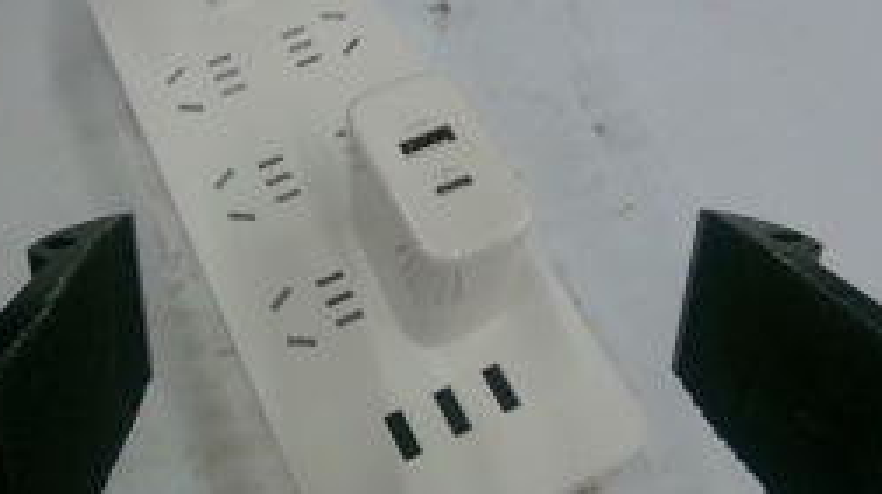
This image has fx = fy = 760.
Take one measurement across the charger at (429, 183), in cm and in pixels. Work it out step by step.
True span ≈ 6.2 cm
Endpoints: (389, 84), (484, 321)
Span in the image = sqrt((484 - 389)^2 + (321 - 84)^2) = 255 px
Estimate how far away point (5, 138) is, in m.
0.27
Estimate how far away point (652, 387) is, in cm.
22.3
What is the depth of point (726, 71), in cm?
26.9
